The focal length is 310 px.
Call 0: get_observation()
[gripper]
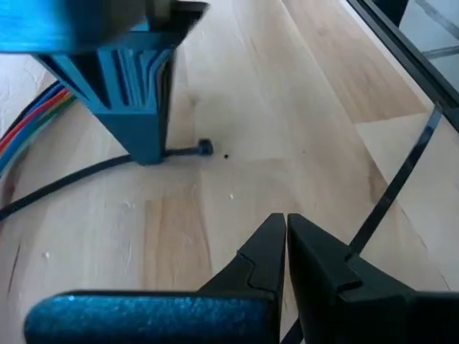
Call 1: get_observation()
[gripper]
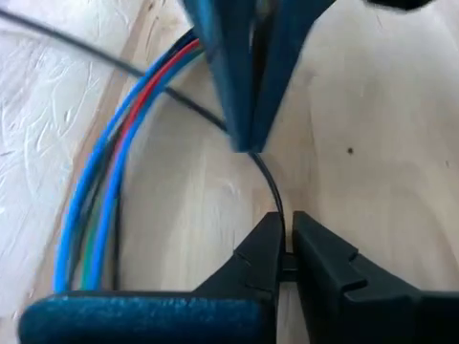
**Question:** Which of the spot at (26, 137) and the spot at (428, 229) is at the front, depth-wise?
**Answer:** That's the spot at (428, 229).

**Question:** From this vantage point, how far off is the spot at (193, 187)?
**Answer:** Roughly 0.119 metres from the viewpoint.

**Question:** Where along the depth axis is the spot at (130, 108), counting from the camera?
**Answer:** Somewhere near 0.138 metres.

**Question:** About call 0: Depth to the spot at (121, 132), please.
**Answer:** 0.140 metres or so.

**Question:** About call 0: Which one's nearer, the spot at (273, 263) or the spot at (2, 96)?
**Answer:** That would be the spot at (273, 263).

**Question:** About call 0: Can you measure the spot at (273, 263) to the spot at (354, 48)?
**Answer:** Roughly 0.195 metres.

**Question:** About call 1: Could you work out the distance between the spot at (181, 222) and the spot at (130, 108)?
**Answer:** It comes to 0.059 metres.

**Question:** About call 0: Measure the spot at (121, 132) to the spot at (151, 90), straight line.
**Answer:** Best guess: 0.030 metres.

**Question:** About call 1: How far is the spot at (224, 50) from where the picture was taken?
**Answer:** It's roughly 0.098 metres from the lens.

